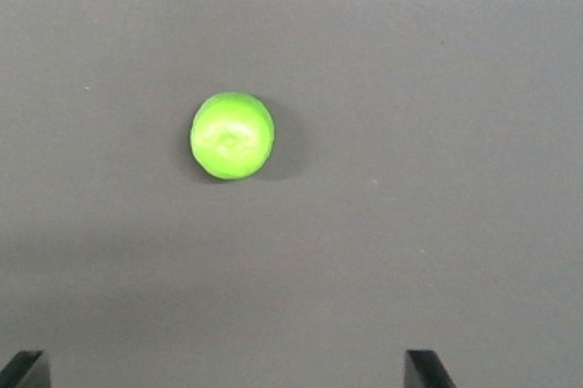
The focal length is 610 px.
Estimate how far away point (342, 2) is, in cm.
56.2
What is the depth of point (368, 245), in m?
0.607
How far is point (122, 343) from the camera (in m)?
0.630
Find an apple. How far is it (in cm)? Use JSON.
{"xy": [233, 134], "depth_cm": 52.0}
